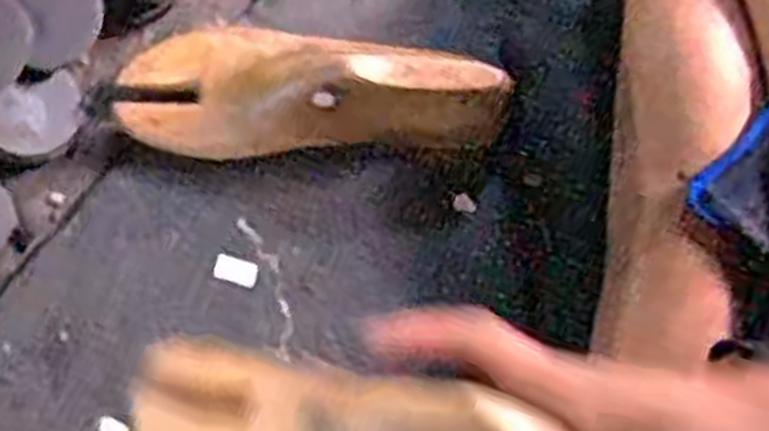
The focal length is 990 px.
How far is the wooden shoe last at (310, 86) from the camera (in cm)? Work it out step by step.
Opposite edges: (108, 91), (513, 91)
Actual span ≈ 23.3 cm
Span in the image = 513 − 108 = 405 px
Depth = focal length × actual span ÷ span in the image = 990 × 23.3 ÷ 405 = 57.0 cm
